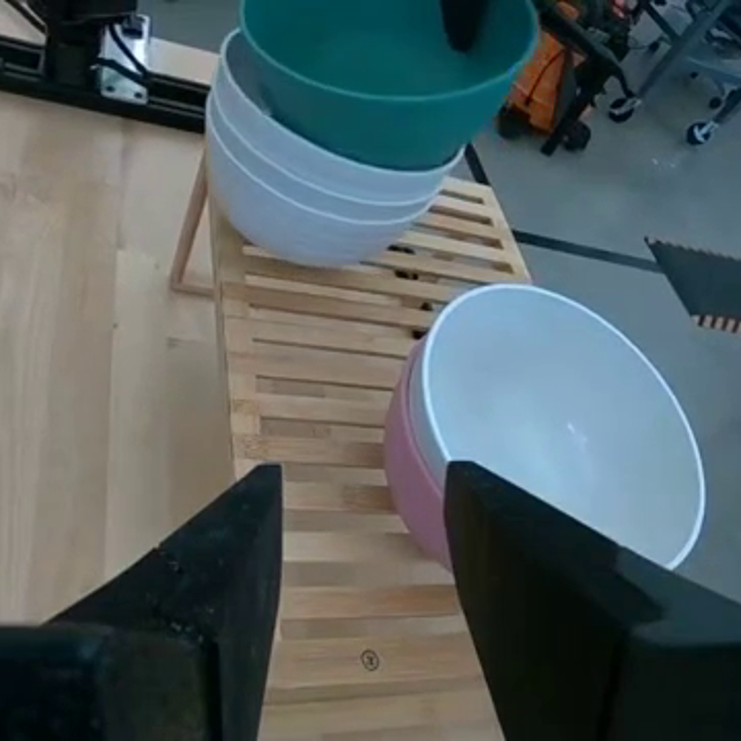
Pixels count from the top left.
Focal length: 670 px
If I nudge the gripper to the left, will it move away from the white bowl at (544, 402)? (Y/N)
Y

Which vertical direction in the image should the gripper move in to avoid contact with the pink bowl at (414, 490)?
up

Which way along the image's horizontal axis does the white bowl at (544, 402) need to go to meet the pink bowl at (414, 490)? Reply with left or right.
left

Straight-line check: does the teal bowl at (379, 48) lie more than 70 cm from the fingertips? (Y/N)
N

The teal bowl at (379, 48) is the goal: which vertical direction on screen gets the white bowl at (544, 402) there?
up

